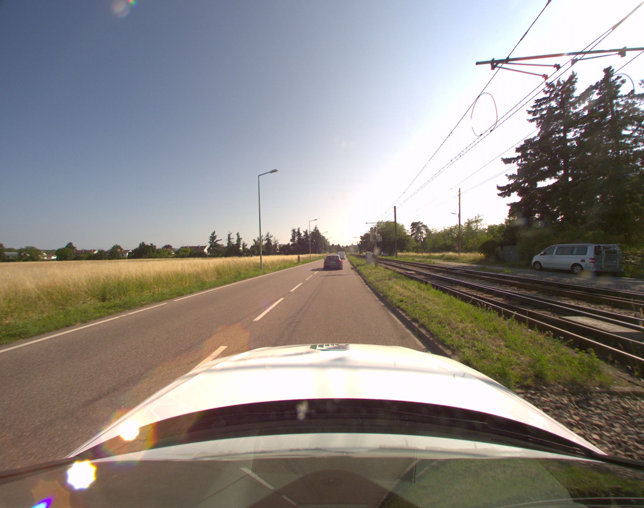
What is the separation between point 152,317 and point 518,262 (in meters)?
30.5

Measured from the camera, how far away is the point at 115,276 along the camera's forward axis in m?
8.44

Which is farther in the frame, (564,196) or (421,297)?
(564,196)

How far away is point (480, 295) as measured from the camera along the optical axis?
885 centimetres

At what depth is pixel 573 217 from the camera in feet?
84.4

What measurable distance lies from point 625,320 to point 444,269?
1664 cm

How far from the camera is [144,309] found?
6974mm

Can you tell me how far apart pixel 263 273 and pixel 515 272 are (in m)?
17.5

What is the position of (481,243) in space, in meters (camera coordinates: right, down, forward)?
(19.70, -1.08, 30.55)

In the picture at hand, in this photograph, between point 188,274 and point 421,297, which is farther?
point 188,274

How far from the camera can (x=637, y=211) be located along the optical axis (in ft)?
59.5

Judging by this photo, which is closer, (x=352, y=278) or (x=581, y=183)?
(x=352, y=278)

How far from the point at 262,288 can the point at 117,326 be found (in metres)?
6.12

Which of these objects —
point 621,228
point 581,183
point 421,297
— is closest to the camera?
point 421,297

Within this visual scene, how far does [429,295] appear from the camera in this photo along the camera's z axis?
6813 mm

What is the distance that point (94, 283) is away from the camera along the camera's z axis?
773 cm

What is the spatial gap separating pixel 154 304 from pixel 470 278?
1531 centimetres

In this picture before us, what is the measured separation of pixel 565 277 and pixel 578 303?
8990 millimetres

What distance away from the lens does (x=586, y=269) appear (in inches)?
577

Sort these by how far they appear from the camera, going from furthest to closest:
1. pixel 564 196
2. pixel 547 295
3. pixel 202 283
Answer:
pixel 564 196, pixel 202 283, pixel 547 295

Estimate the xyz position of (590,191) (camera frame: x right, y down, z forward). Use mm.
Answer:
(21220, -4819, 19356)

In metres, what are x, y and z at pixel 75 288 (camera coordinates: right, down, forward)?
(-7.45, 1.05, 7.16)

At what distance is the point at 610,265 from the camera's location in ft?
46.9
